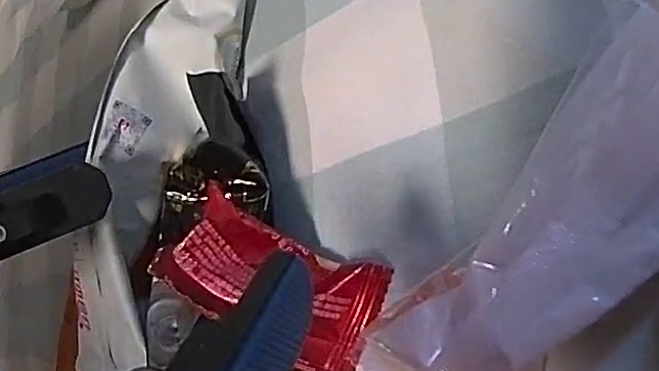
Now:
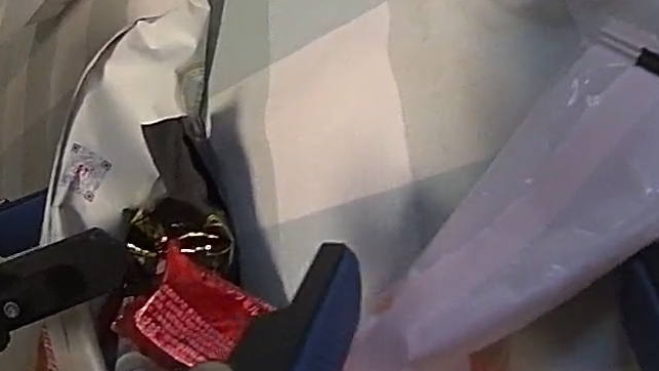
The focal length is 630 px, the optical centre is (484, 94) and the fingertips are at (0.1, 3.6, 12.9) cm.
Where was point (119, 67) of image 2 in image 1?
[159, 32]
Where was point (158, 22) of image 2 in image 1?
out of view
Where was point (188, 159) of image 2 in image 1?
[229, 110]
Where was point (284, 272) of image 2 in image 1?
[317, 216]
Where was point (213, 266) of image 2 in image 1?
[249, 210]
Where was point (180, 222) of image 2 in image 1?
[219, 170]
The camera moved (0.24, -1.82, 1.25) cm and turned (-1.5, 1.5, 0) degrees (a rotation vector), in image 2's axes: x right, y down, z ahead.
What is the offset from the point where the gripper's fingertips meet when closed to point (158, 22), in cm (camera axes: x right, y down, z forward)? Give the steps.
In image 1: out of view, so can't triangulate
Depth by eye ~ 19.8 cm
Right of the camera ~ -11.4 cm
Down from the camera ~ -2.5 cm
From the fingertips = (right, down, depth) - fingertips = (-11.4, -2.5, 19.8) - (0.1, 3.6, 12.9) = (-11.5, -6.1, 6.9) cm
Would closing now pinch that exact spot? no
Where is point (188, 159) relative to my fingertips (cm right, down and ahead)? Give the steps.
In image 1: (229, 110)
Lens distortion: large, but it has little effect on this depth
With the camera's turn undone = (229, 110) rotated by (1.5, -1.5, 0) degrees = (210, 94)
Parallax in y = 94 - 159 = -65 px
Pixels from centre = 94 - 94 = 0 px
Depth = (focal length * move down - pixels from centre * move ahead) / parallax = (630 * (-1.82) - 0 * 1.25) / (-65) = (-1146.6 - 0) / (-65) = -1146.6 / (-65) = 17.6 cm
Right of the camera ~ -9.0 cm
Down from the camera ~ 2.0 cm
From the fingertips = (right, down, depth) - fingertips = (-9.0, 2.0, 17.6) - (0.1, 3.6, 12.9) = (-9.1, -1.6, 4.7) cm
Would closing now pinch that exact spot? no
